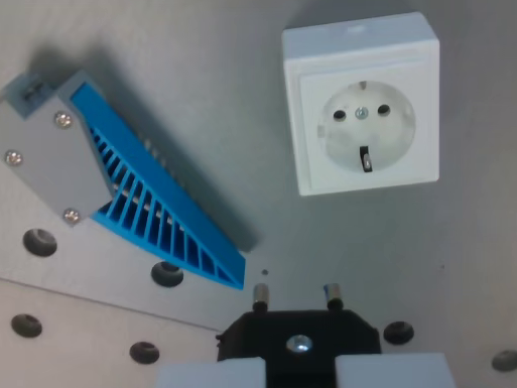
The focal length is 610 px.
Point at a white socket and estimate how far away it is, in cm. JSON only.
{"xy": [362, 79], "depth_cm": 24.0}
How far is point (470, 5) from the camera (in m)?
0.276
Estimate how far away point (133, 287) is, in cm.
35.2
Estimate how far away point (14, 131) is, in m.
0.262
